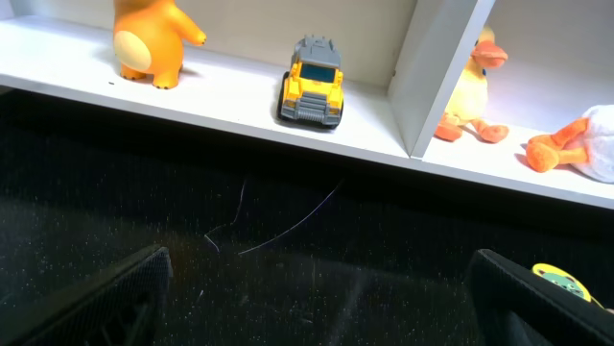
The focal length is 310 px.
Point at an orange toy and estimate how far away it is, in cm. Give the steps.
Pixel: (154, 25)
Edges: (114, 44), (202, 44)
Size in pixels = 202 − 114 = 88 px
Physical size ≈ 8.1 cm
Depth = focal length × physical size ÷ size in pixels = 310 × 8.1 ÷ 88 = 28.5 cm
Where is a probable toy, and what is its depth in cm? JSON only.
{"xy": [310, 104], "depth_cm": 28.7}
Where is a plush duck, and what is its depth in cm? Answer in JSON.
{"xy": [465, 107], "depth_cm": 35.4}
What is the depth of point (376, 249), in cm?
32.7
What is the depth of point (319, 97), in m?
0.287
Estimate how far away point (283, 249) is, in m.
0.304
